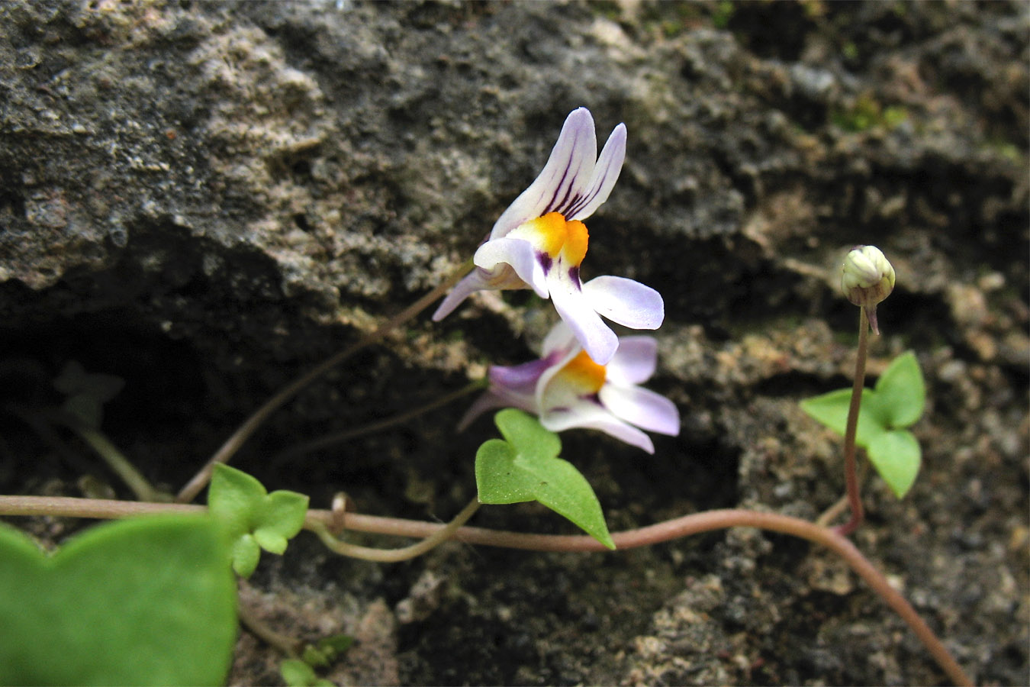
1. How far away from the viewer does the lobed green leaf seen at [535, 474] sit?
2.0 inches
2. distance from camera to the flower petal seen at [556, 174]?
2.0 inches
3. What is the longest dimension of the reddish stem seen at [853, 432]?
0.5 inches
